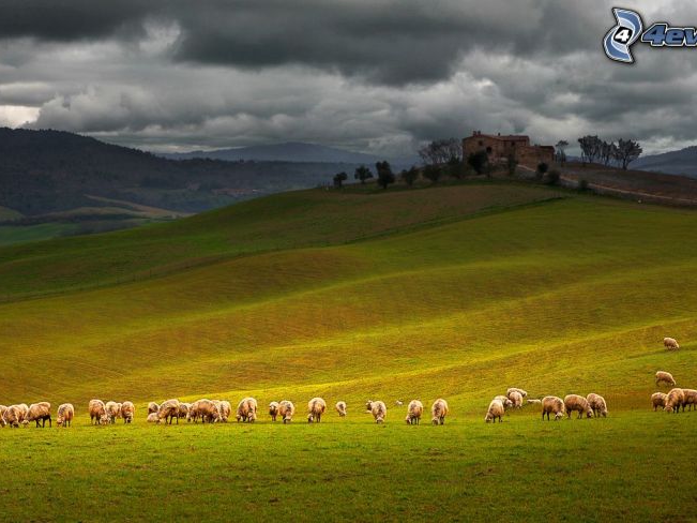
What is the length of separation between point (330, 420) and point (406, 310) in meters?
39.9

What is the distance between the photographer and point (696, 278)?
264 ft

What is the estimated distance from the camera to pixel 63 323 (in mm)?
78483

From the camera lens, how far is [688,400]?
3537 cm

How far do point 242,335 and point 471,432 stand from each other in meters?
41.6

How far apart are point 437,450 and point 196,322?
165 feet

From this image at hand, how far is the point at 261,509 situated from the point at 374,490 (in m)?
3.45

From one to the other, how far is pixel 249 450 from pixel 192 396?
958 inches

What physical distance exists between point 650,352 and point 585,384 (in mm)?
9262

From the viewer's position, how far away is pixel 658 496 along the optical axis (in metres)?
24.1

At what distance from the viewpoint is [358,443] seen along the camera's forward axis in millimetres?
30897

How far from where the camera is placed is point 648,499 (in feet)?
78.5

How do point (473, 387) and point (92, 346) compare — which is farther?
point (92, 346)

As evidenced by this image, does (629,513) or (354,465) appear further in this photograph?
(354,465)

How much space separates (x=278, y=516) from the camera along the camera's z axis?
2348cm

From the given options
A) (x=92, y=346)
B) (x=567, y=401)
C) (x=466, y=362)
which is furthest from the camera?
(x=92, y=346)

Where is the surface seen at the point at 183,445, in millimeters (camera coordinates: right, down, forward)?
(-5806, 6468, 30825)

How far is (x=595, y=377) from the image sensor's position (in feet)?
144

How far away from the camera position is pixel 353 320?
76453mm

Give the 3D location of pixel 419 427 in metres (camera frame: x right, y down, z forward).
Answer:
(2.78, 6.53, 34.89)

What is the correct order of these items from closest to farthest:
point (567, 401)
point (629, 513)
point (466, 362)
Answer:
point (629, 513)
point (567, 401)
point (466, 362)

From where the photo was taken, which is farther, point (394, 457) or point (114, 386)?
point (114, 386)

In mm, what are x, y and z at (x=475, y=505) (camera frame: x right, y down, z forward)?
(3445, 6597, 24014)
